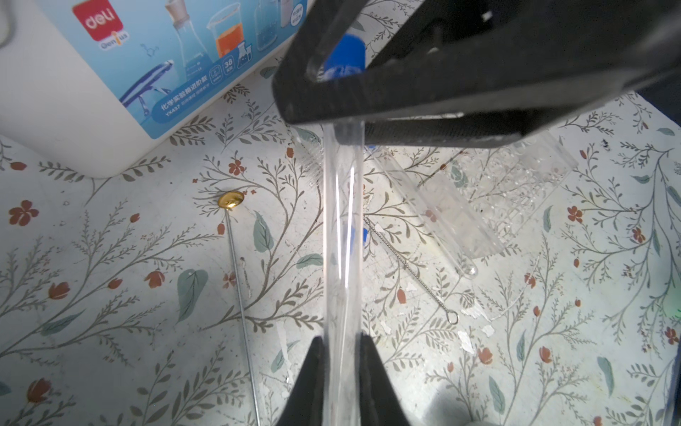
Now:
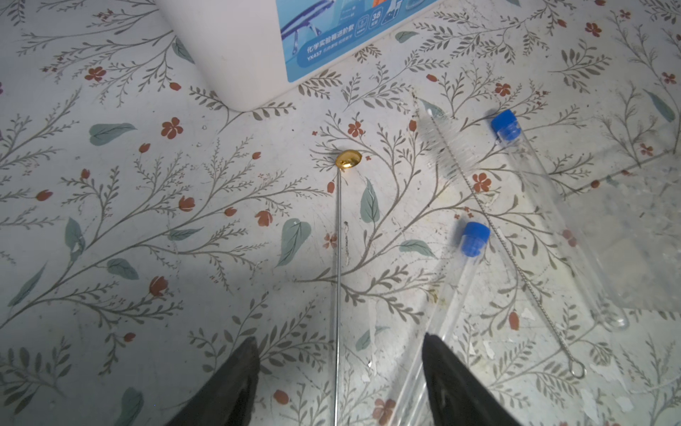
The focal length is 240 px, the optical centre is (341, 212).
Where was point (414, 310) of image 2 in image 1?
[318, 317]
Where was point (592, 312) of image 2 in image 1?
[456, 269]
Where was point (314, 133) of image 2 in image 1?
[194, 181]
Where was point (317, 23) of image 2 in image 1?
[162, 85]
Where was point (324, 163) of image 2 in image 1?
[210, 207]
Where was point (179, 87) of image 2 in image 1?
[24, 166]
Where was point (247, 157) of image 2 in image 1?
[124, 222]
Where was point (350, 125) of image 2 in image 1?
[230, 164]
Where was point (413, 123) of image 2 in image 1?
[290, 150]
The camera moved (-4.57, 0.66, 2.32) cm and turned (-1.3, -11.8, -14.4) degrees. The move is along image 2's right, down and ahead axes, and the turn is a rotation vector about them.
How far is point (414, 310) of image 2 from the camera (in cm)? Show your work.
Same point in image 1: (318, 317)
Lens distortion: small, but non-square pixels can throw off triangulation
Estimated depth ~ 16.0 cm
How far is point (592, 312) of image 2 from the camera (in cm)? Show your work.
Same point in image 1: (456, 269)
Lens distortion: small
Corrected for the turn = (456, 269) rotated by (1.3, 11.8, 14.4) degrees = (502, 307)
Shift in x = 502 - 592 = -90 px
Pixels from centre = 502 - 341 = 161 px
Depth = (focal length * move right - pixels from centre * move ahead) / shift = (240 * (-4.57) - 161 * 2.32) / (-90) = (-1096.8 - 373.52) / (-90) = -1470.32 / (-90) = 16.3 cm
